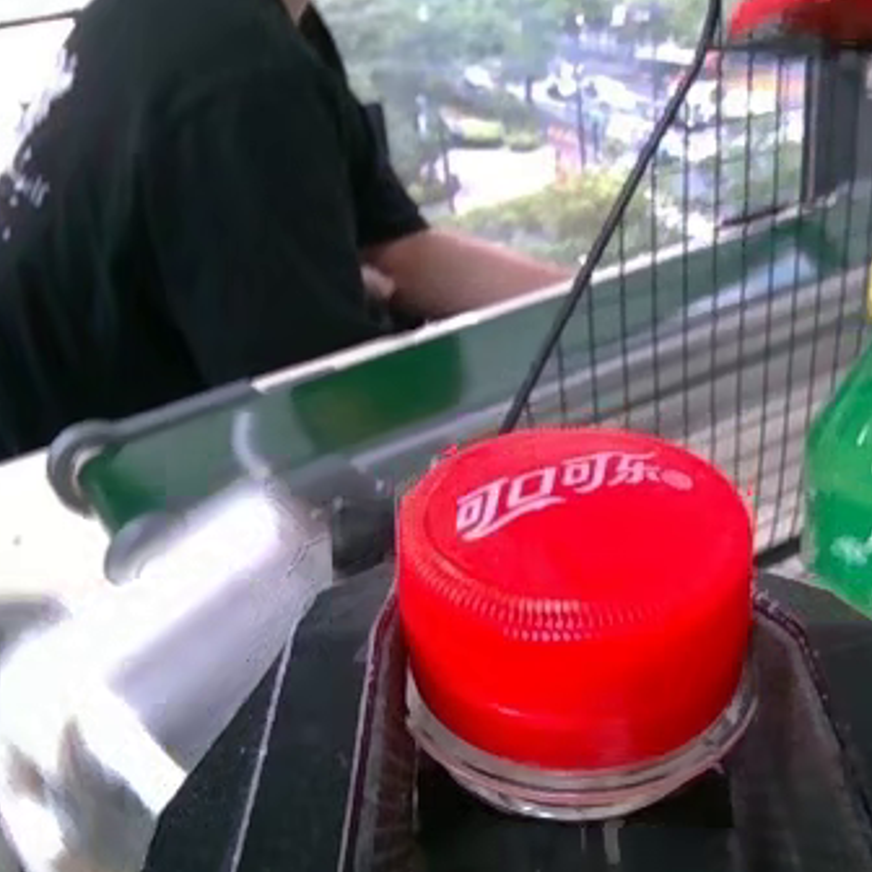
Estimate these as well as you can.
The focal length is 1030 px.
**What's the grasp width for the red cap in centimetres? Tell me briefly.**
A gripper closing on the red cap needs an opening of about 2.7 cm.

